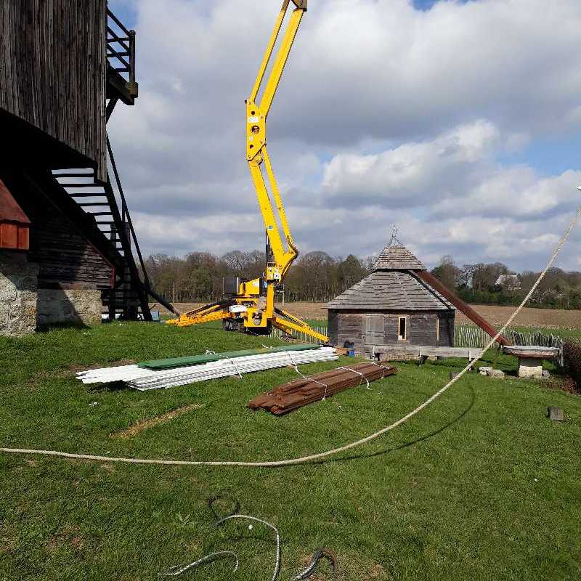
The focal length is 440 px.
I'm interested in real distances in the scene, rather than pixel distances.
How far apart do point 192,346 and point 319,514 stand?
8628 mm

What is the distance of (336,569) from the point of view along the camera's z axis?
14.0 ft

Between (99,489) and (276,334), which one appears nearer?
(99,489)

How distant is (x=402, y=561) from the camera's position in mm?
4520

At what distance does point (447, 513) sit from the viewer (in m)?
5.54

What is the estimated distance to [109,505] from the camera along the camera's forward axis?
476 cm

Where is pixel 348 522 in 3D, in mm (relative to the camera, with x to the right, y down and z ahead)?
(675, 2713, 5121)

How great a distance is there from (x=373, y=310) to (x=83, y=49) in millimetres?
16859

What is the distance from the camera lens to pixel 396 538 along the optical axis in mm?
4910

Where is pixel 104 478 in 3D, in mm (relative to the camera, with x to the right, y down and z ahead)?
(-2236, 2271, 5277)

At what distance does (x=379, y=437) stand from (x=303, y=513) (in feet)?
10.0

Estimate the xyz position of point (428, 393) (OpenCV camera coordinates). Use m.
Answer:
(3.67, 2.75, 11.63)

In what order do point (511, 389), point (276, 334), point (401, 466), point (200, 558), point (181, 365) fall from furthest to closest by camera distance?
point (276, 334), point (511, 389), point (181, 365), point (401, 466), point (200, 558)

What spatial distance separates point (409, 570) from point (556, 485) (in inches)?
141

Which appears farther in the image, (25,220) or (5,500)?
(25,220)

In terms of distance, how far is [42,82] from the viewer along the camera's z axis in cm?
1134

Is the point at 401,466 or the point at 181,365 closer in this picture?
the point at 401,466

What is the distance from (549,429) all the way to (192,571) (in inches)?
333

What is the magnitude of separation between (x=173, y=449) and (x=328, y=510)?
2459mm

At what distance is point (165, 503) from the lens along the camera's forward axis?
498cm

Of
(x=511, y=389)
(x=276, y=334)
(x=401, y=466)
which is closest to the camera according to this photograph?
(x=401, y=466)

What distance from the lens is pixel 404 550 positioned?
15.4ft

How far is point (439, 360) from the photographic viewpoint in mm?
21281
